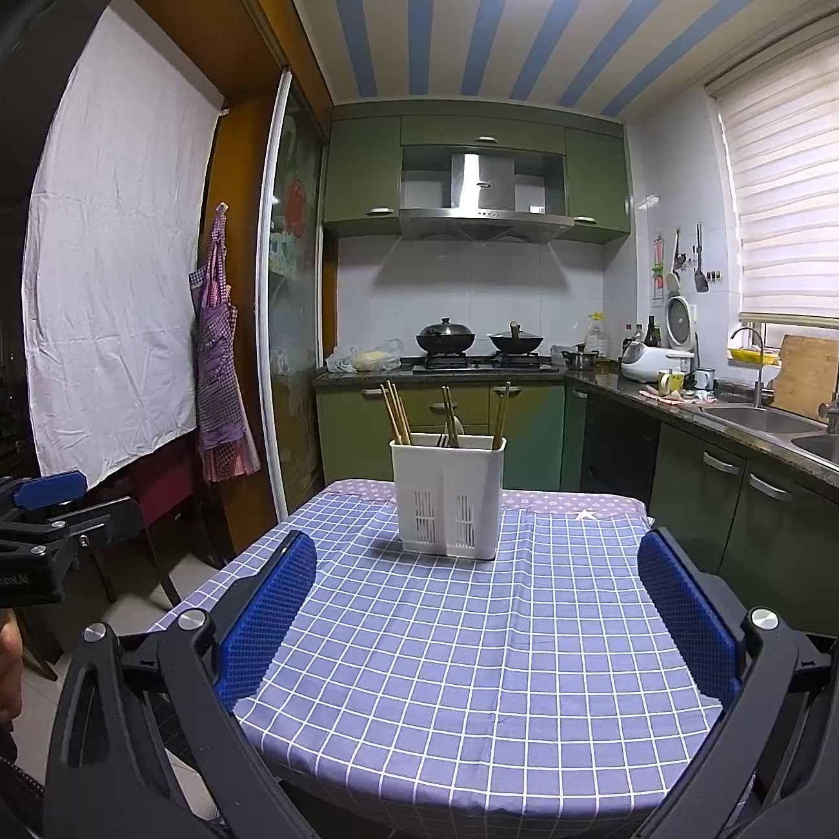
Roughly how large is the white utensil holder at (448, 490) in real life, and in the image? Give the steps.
Real size ≈ 13.8 cm
Edges: (395, 491), (501, 498)
Size in the image = √((501 - 395)² + (498 - 491)²) = 106 px
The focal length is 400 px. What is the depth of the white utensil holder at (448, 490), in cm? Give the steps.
Depth = focal length × real size / size in the image = 400 × 13.8 / 106 = 52.1 cm
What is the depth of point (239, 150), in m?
1.09
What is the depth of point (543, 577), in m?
0.47
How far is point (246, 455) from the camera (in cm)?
136.3
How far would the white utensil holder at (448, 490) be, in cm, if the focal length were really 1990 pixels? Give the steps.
Depth = focal length × real size / size in the image = 1990 × 13.8 / 106 = 259.1 cm
